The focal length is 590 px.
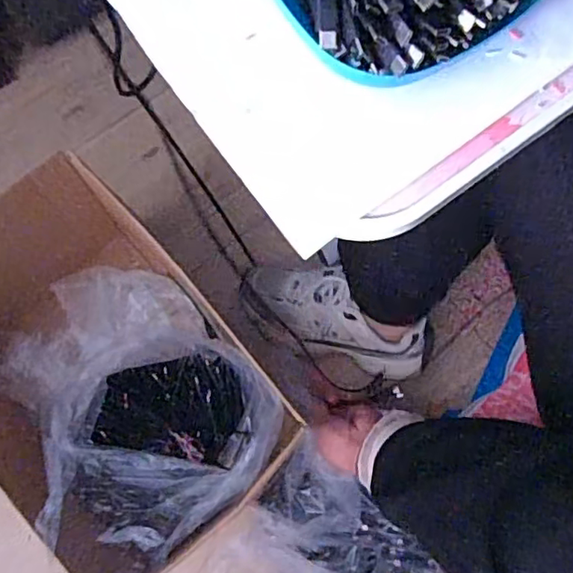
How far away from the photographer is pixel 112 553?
1.798 ft

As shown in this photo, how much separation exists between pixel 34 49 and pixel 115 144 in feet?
0.553

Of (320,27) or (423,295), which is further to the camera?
(423,295)

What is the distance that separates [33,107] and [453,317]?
67.1 cm

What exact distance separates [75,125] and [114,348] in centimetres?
34.2

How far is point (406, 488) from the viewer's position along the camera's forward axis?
43.8 cm

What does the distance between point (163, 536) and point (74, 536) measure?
0.274 ft

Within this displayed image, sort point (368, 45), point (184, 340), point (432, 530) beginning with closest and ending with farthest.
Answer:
point (368, 45) → point (432, 530) → point (184, 340)

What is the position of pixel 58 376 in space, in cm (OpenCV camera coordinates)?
(-28.8, 11.6, 74.5)

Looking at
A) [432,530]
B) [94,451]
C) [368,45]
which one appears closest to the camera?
[368,45]

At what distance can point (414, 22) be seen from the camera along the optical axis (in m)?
0.265

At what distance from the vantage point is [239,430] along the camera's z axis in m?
0.699

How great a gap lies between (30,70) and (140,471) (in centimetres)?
61.3

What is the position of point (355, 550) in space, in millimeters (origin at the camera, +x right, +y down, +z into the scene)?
(81, 310, 665)

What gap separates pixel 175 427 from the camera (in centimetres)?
69.2

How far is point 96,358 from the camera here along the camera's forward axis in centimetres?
75.7

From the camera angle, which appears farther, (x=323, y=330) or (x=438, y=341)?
(x=438, y=341)

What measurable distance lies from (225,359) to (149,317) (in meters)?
0.125

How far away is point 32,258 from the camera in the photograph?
698 mm

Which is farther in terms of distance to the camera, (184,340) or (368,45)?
(184,340)

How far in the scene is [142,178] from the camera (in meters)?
0.904

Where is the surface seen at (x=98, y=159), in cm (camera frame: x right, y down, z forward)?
(-27.2, -18.1, 87.8)

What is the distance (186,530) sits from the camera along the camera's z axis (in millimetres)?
545
